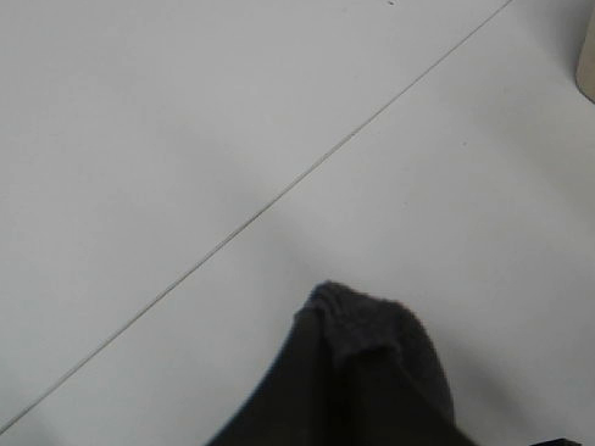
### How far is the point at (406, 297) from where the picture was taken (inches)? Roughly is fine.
Looking through the camera, the point at (406, 297) is about 20 in away.

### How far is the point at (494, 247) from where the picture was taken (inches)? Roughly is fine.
Looking through the camera, the point at (494, 247) is about 20 in away.

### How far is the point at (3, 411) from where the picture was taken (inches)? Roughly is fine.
Looking through the camera, the point at (3, 411) is about 21 in away.

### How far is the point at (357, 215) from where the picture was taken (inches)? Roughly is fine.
Looking through the camera, the point at (357, 215) is about 22 in away.

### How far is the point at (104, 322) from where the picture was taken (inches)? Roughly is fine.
Looking through the camera, the point at (104, 322) is about 21 in away.

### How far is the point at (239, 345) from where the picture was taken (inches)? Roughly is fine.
Looking through the camera, the point at (239, 345) is about 20 in away.

